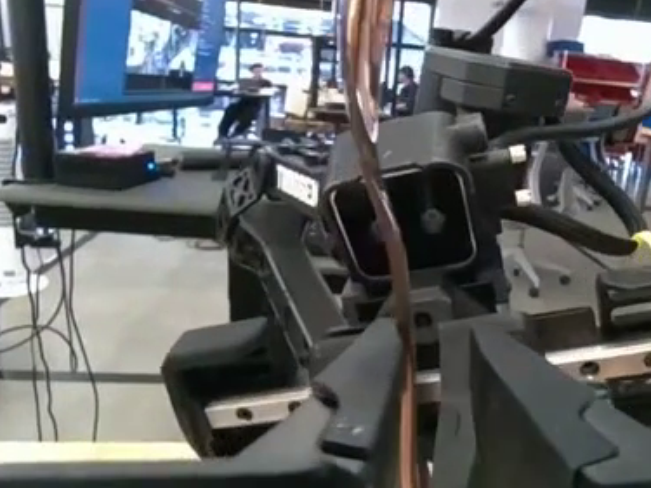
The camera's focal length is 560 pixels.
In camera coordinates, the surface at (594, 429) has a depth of 6.1 cm.
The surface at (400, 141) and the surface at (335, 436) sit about 14.4 cm from each other.
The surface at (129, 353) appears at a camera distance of 247.0 cm.
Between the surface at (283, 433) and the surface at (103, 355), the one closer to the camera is the surface at (283, 433).
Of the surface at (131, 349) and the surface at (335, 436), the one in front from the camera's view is the surface at (335, 436).
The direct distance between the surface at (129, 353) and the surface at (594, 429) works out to 258.9 cm.
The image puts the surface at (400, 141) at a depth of 19.2 cm.
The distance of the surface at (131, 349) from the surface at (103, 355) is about 10.9 cm.
